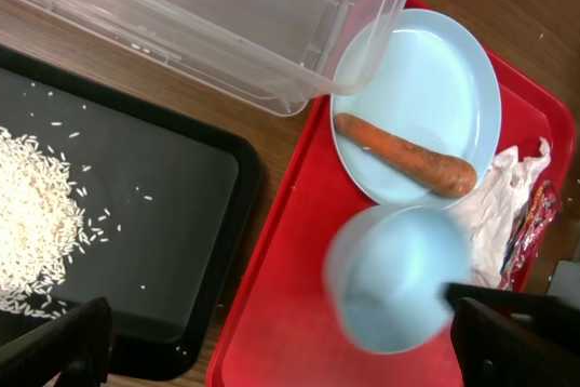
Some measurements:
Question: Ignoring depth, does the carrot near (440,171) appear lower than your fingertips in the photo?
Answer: Nope

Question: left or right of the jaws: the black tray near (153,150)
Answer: Left

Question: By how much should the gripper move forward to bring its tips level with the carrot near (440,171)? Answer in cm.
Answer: 21.7 centimeters

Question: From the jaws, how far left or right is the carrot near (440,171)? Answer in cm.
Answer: 13.7 centimeters right

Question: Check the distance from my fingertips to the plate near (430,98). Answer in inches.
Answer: 12.1 inches

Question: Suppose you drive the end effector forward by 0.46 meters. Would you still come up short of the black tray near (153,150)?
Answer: Nope

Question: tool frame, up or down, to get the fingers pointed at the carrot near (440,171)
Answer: Down

